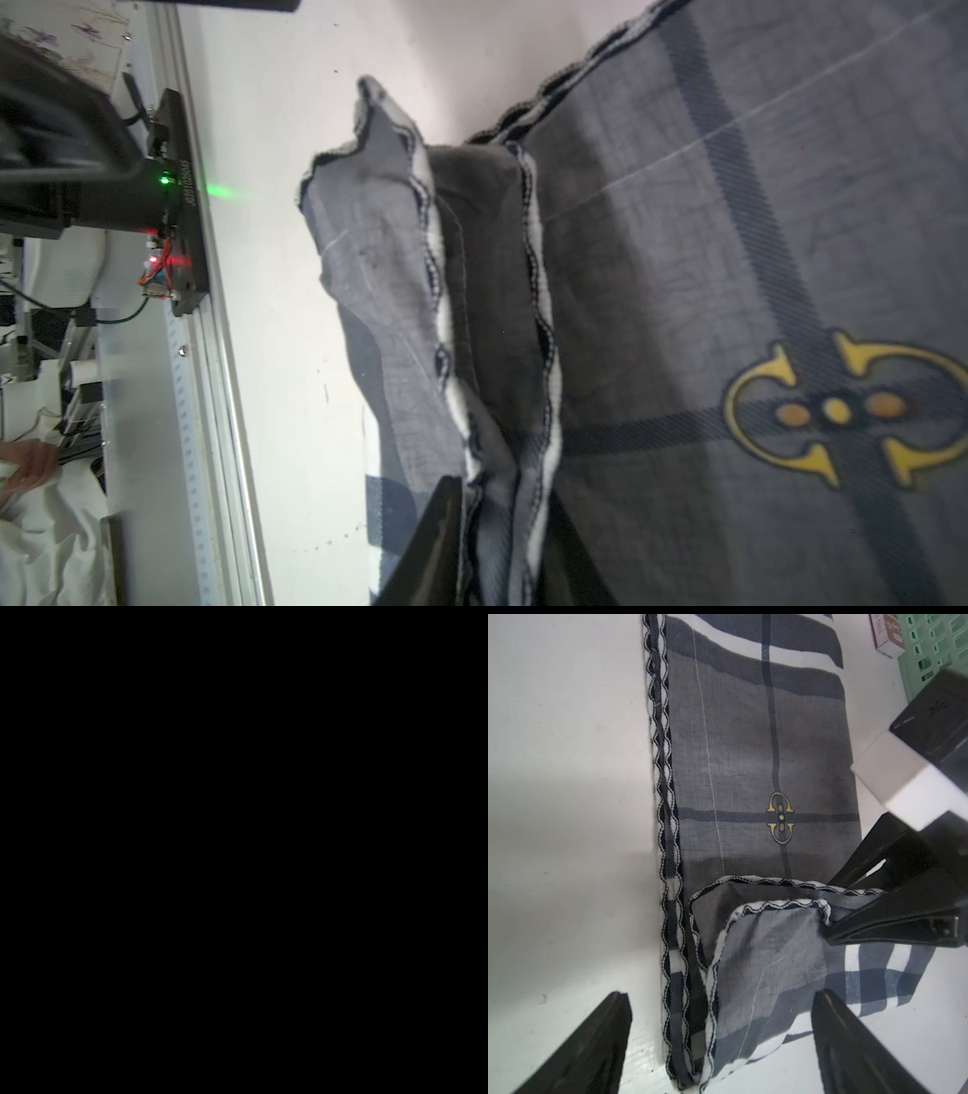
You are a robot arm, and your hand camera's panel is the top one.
Aligning the TCP with the gold emblem at 837,409 requires a shift to the right.
The end effector points straight at the pillowcase at 679,261 after shifting 2.0 inches right and 2.2 inches up.
To be level with the pillowcase at 679,261, the gripper must still advance 0.9 inches.
